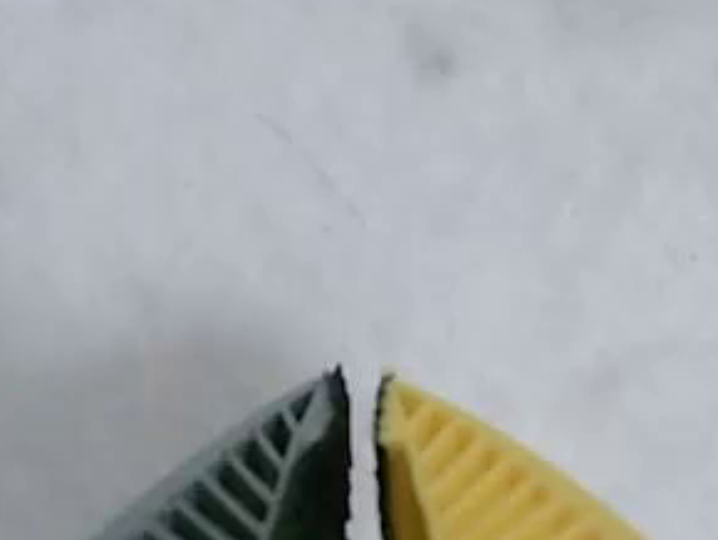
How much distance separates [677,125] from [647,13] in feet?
0.066

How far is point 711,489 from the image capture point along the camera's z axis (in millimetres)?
180

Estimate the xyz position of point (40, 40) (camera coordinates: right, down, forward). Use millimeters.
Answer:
(-54, -39, 191)

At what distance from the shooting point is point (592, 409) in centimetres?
18.2

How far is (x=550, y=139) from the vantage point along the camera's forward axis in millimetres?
187

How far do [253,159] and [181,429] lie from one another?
4.6 centimetres

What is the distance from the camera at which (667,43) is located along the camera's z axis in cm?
18.8

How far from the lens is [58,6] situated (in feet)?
0.630

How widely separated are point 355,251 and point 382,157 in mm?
17

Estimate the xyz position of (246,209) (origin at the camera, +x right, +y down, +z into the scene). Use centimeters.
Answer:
(-1.9, -1.0, 18.7)

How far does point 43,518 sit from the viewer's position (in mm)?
183

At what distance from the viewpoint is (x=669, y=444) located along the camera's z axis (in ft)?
0.594

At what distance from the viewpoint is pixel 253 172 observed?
7.41 inches

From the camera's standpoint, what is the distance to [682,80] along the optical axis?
0.615ft

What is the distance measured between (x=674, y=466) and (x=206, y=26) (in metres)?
0.107

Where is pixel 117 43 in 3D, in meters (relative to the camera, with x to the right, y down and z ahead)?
(-0.041, -0.039, 0.191)

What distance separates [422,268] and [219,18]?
0.181 feet
